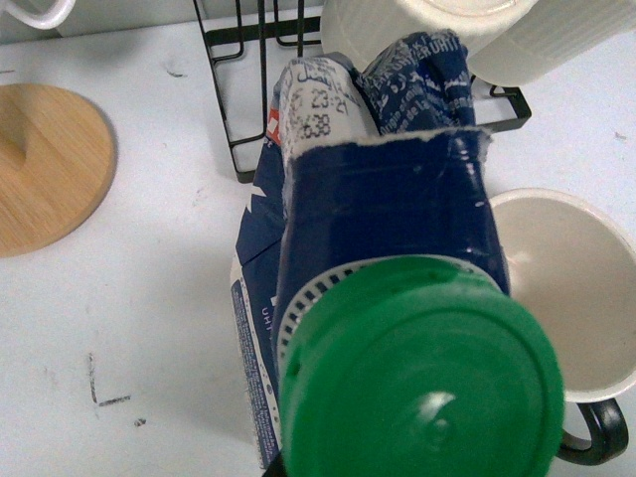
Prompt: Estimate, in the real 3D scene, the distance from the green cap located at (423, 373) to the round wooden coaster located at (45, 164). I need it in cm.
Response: 28.4 cm

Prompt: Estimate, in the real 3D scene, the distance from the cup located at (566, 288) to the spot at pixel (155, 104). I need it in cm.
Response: 29.5 cm

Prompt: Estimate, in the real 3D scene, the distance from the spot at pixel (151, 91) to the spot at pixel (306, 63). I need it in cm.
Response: 27.2 cm

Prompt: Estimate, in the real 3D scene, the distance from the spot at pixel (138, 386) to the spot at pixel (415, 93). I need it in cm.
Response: 22.5 cm

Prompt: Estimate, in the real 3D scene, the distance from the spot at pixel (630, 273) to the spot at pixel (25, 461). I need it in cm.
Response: 31.3 cm

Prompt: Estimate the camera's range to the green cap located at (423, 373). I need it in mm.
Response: 54 mm

